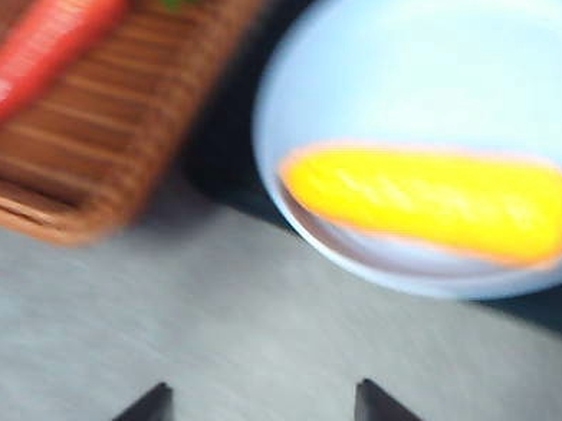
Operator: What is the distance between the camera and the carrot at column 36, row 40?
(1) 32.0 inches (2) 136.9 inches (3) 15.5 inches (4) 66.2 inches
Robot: (3)
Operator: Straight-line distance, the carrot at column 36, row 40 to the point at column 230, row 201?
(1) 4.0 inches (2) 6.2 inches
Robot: (2)
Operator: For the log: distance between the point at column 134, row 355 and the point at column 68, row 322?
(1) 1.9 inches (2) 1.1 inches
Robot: (1)
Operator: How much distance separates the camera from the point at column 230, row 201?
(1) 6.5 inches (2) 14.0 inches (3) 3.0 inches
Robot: (2)
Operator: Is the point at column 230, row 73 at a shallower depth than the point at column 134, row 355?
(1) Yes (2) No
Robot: (2)
